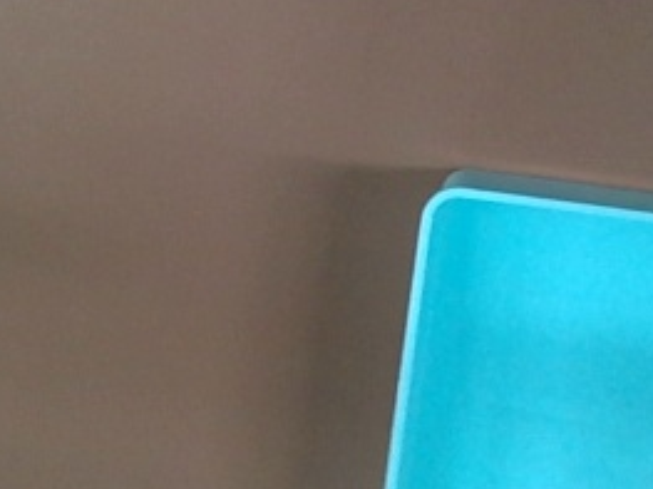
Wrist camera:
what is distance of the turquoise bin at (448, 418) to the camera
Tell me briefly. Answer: Roughly 0.52 m.
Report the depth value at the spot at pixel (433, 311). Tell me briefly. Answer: Roughly 0.51 m.
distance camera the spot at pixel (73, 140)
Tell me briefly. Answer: That's 0.51 m.
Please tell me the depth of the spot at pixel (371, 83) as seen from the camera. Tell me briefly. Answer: I'd estimate 0.48 m.
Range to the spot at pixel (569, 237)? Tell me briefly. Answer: 0.49 m.
